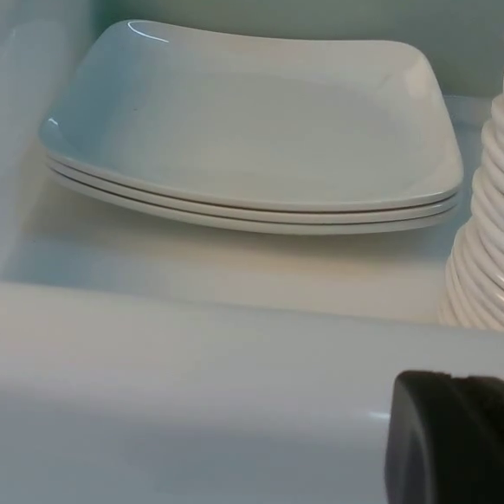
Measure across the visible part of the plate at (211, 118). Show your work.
Real span ≈ 23.5 cm
Opposite edges: (55, 103), (454, 136)
Span in pixels = √((454 - 55)² + (136 - 103)²) = 400 px
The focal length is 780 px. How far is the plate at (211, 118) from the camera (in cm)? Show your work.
Distance from the camera = focal length × real span / span in pixels = 780 × 23.5 / 400 = 45.8 cm
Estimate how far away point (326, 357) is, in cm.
14.7
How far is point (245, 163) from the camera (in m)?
0.453
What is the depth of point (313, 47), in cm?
57.0
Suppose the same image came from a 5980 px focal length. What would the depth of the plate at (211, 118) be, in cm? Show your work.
Distance from the camera = focal length × real span / span in pixels = 5980 × 23.5 / 400 = 351.3 cm
